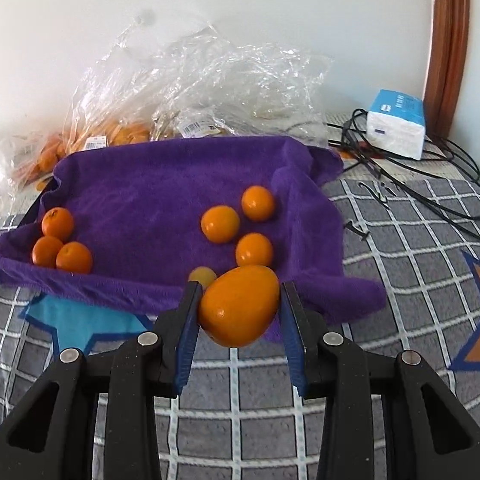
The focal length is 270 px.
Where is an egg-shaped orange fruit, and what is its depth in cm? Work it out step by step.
Position in the image: (257, 199)
Endpoints: (256, 185), (260, 221)
Apparent size = sqrt((260 - 256)**2 + (221 - 185)**2) = 36 px
Physical size ~ 3.4 cm
Depth = focal length * physical size / apparent size = 270 * 3.4 / 36 = 25.5 cm
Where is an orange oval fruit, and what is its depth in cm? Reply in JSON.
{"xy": [238, 306], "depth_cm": 9.9}
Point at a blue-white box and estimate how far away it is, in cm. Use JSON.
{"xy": [396, 122], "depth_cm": 29.9}
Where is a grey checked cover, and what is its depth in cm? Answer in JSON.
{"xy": [238, 426], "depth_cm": 13.6}
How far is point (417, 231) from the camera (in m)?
0.23
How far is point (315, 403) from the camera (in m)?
0.14
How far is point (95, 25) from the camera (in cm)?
31.0
